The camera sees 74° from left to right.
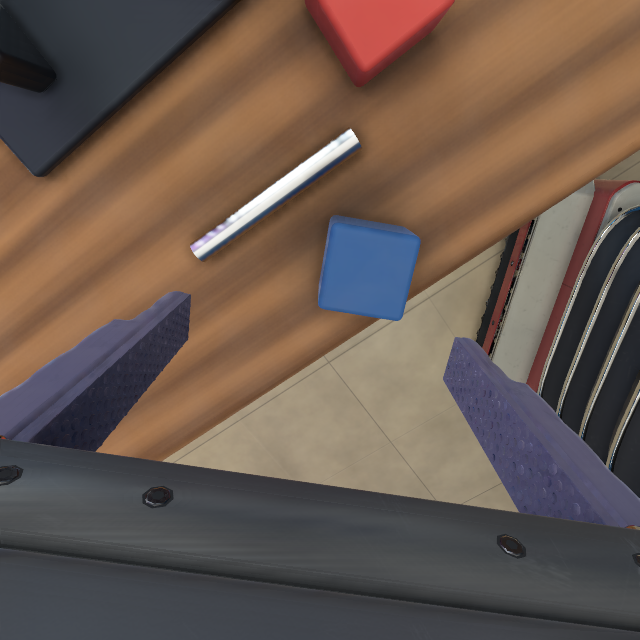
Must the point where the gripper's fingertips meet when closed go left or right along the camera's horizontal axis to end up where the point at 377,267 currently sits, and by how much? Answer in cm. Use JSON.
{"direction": "right", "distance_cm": 3.4}

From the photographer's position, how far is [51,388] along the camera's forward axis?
0.356ft

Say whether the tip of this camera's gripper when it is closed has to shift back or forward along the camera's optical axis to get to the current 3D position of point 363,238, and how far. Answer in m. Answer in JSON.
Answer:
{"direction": "forward", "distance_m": 0.037}

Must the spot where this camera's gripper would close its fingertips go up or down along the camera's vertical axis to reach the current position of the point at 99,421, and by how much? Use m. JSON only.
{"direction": "down", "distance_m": 0.021}

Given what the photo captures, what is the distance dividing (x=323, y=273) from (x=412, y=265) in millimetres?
53

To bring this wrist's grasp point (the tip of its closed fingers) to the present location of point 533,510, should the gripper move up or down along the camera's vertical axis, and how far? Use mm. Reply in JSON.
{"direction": "down", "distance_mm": 47}

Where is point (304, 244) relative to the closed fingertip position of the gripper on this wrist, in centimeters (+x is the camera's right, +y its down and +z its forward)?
(-1.1, -6.2, 9.0)

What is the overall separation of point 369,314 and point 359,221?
0.061 metres

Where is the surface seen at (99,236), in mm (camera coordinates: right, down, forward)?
(-156, -59, 298)

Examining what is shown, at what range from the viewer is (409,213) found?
0.954 feet

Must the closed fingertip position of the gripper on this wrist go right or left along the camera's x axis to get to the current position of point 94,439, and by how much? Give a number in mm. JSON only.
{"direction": "left", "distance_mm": 66}

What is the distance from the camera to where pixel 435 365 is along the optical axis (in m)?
1.206

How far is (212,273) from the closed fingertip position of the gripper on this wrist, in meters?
0.133

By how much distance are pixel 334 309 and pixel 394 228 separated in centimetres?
6.4

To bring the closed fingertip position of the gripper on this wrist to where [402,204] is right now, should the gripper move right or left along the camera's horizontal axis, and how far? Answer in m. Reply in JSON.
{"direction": "right", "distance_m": 0.056}

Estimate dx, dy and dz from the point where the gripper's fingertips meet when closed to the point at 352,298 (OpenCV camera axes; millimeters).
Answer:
(19, -22, 49)

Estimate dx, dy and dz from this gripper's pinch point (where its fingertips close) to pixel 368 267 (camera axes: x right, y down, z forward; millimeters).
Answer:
(28, -40, 43)

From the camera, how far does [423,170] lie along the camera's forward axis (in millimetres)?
282

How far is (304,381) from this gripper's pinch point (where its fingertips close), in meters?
1.034

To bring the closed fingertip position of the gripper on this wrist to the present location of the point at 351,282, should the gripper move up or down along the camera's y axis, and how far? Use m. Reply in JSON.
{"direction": "up", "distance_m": 0.031}
